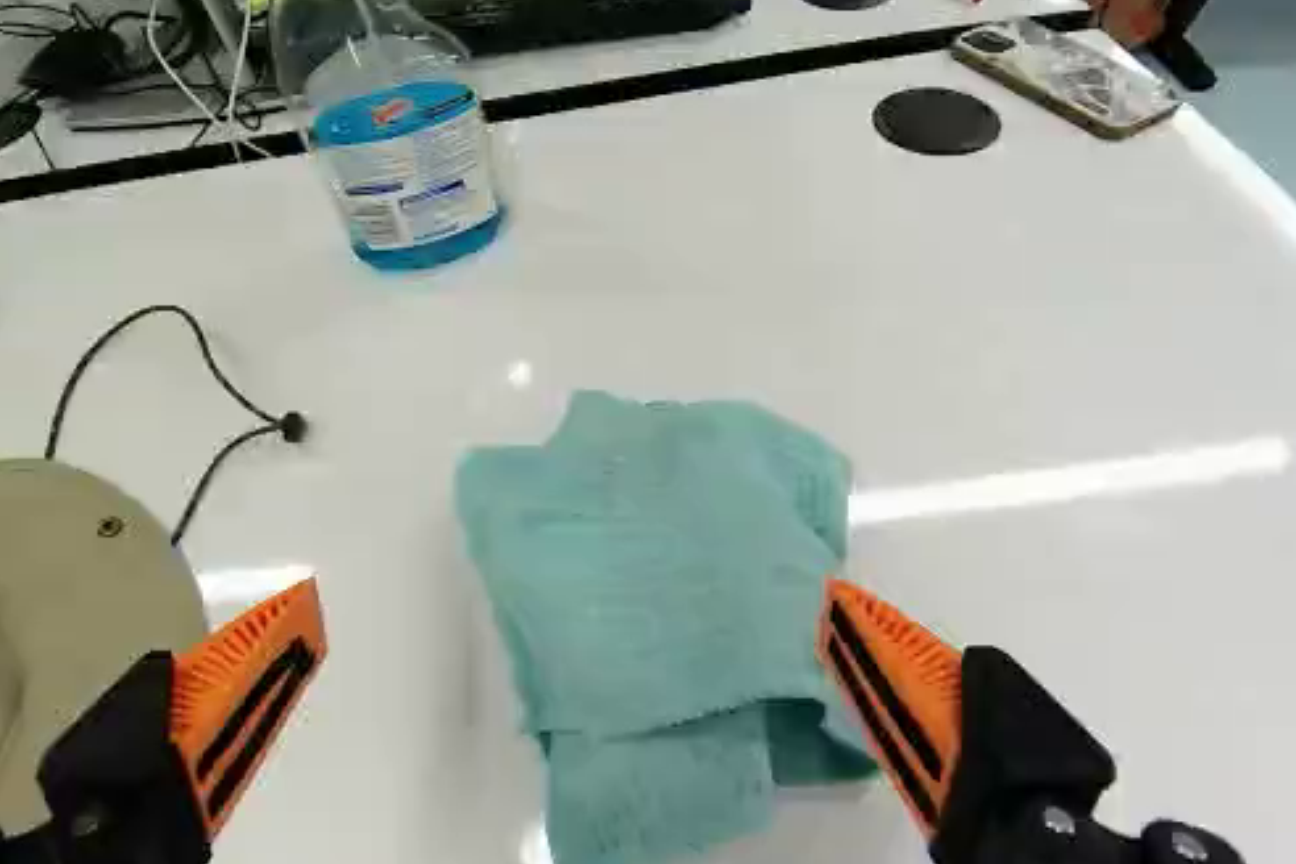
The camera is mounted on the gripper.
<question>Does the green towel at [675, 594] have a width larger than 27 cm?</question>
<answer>No</answer>
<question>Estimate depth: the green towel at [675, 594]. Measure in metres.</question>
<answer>0.227 m</answer>
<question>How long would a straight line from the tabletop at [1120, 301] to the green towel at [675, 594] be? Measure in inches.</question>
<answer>13.9 in</answer>
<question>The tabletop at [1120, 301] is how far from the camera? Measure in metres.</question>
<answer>0.370 m</answer>
